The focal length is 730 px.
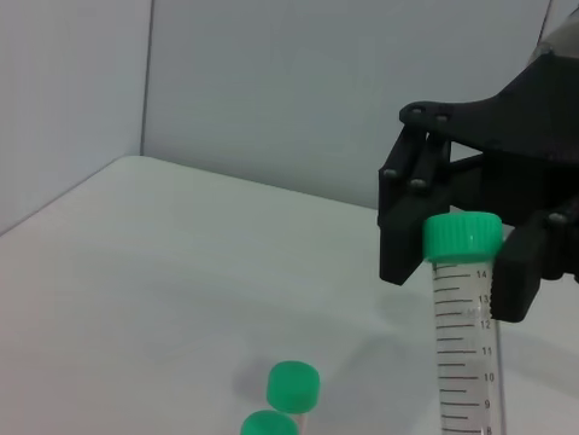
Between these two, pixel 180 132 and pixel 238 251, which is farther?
pixel 180 132

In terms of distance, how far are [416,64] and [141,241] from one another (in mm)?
322

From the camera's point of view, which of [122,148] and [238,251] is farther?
[122,148]

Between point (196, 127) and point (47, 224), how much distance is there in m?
0.229

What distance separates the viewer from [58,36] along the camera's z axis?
23.25 inches

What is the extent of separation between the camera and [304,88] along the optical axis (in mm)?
759

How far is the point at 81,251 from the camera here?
0.586 metres

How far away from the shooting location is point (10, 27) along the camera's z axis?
1.720 feet

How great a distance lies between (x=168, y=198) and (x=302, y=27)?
0.712 feet

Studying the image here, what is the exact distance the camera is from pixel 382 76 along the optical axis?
0.740 meters

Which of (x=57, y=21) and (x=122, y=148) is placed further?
(x=122, y=148)

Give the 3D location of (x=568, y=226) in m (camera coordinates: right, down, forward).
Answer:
(0.083, 0.003, 0.219)

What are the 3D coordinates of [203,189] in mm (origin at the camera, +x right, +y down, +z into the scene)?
(-88, -29, 750)

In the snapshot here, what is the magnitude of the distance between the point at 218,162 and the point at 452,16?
28.8 centimetres

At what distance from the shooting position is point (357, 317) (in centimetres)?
57.0

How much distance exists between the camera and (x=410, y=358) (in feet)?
1.740

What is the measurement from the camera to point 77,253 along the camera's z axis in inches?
22.95
